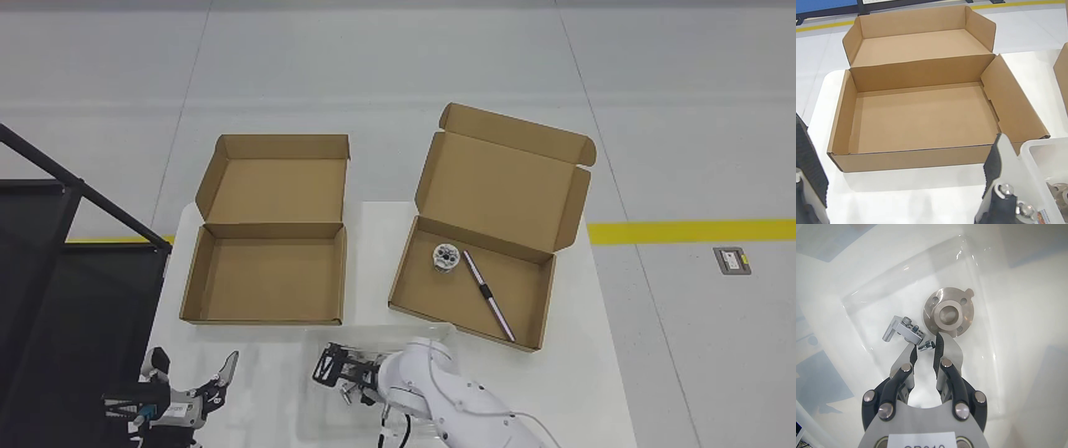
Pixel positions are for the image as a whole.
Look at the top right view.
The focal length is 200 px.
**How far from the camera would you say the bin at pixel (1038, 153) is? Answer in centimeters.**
28

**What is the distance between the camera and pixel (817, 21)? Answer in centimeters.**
188

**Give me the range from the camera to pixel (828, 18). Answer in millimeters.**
1889

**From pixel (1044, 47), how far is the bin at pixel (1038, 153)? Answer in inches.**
67

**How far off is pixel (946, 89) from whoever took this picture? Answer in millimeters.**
460

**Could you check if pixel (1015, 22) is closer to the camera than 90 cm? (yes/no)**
no

